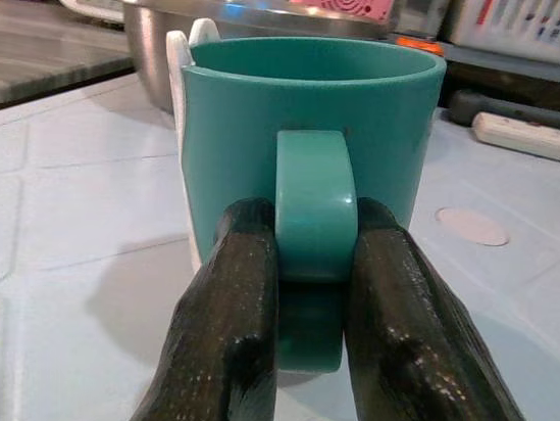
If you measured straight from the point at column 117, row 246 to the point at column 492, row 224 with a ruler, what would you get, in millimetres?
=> 244 mm
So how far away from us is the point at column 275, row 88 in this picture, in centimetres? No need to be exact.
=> 9 cm
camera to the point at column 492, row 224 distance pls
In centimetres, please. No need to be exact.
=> 29 cm
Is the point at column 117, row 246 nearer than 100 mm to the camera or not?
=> Nope
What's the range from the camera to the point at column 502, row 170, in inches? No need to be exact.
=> 16 in
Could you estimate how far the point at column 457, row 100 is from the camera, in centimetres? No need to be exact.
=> 52 cm
